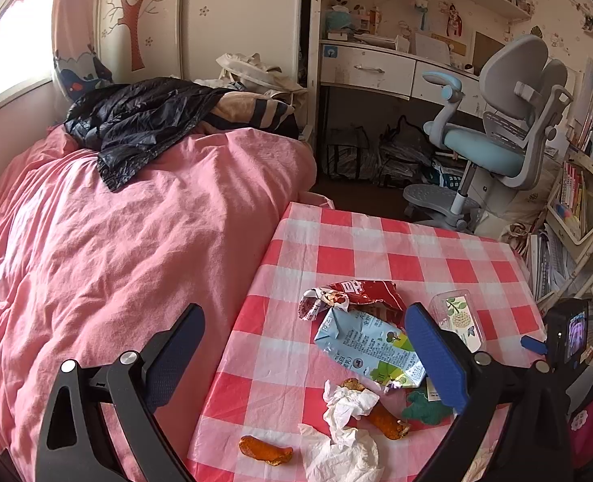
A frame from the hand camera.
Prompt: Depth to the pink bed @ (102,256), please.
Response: approximately 270 mm

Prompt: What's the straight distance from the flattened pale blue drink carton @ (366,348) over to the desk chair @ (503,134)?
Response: approximately 768 mm

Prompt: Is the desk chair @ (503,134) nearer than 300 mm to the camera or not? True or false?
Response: false

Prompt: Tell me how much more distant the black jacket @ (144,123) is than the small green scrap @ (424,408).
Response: approximately 341 mm

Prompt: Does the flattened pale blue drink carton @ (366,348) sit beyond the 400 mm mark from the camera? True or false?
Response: false

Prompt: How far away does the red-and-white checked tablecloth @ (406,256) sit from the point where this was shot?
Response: approximately 381 mm

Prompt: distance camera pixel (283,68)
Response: approximately 870 mm

